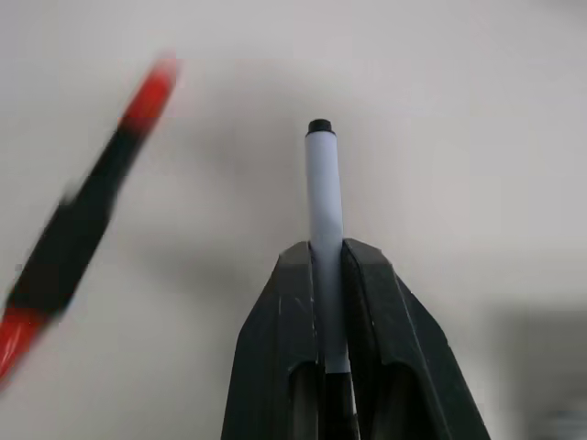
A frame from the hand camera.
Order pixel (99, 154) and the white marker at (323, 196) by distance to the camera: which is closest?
the white marker at (323, 196)
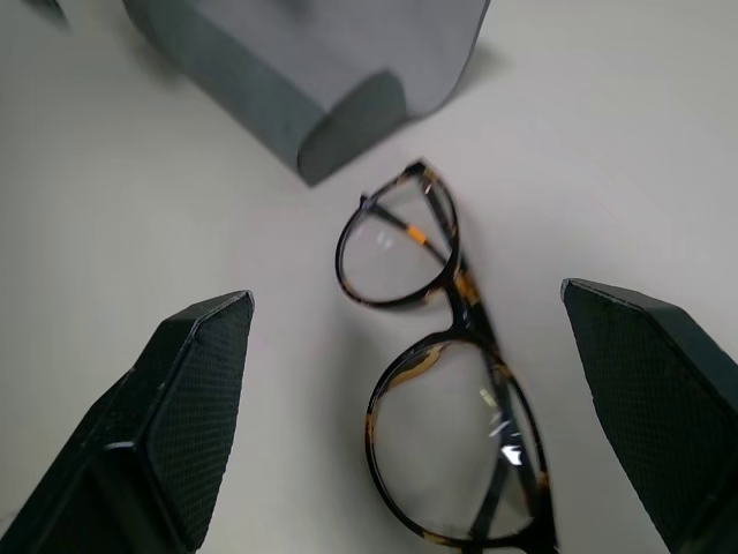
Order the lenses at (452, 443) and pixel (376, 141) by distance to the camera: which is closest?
the lenses at (452, 443)
